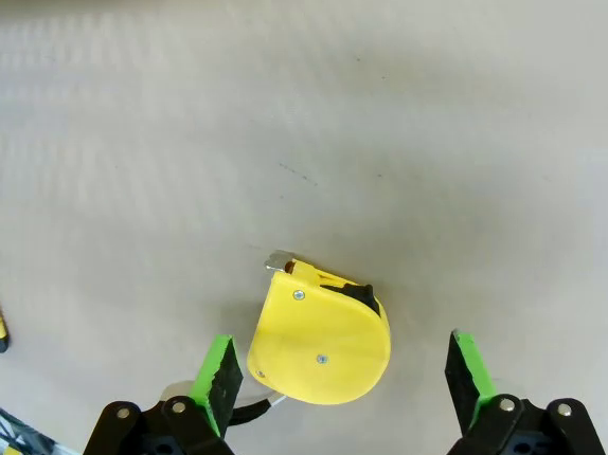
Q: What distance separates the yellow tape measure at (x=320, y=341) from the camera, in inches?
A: around 5.9 inches
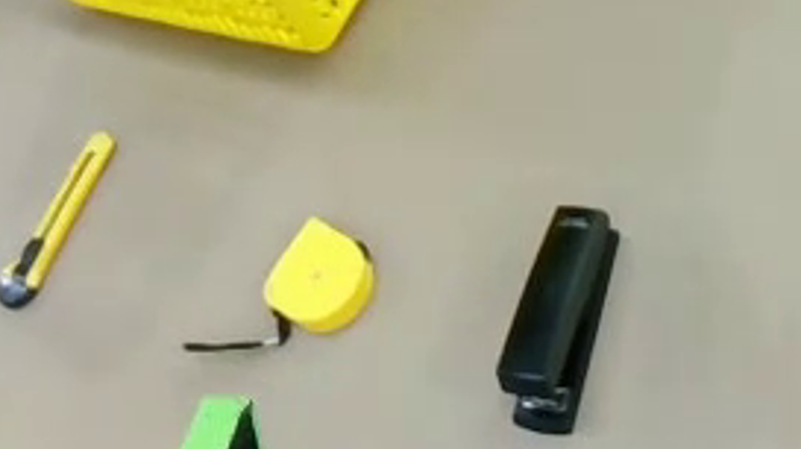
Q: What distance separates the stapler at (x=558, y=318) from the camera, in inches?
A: around 20.7 inches
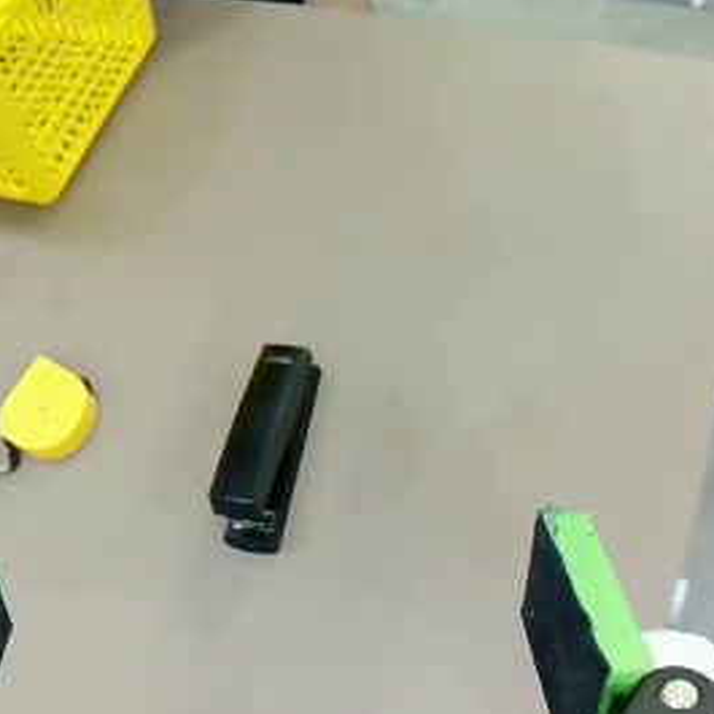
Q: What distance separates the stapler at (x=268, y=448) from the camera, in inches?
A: around 20.8 inches
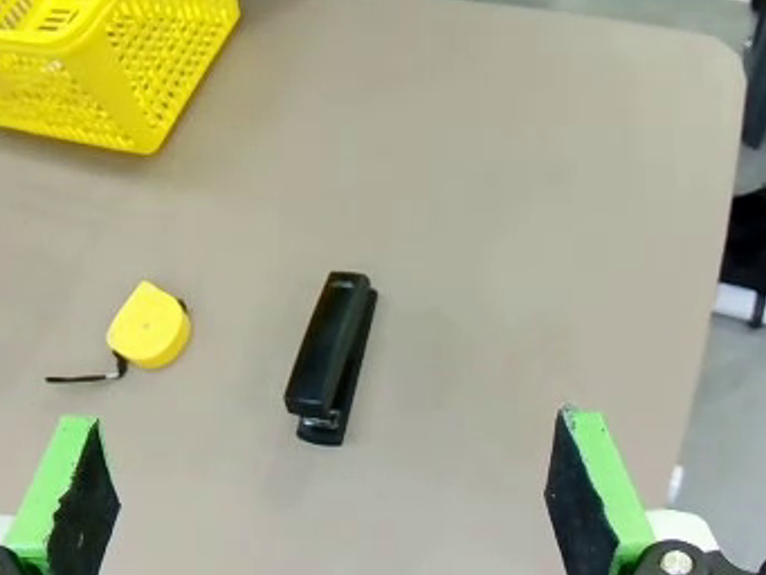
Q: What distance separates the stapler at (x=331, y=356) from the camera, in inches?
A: around 20.8 inches
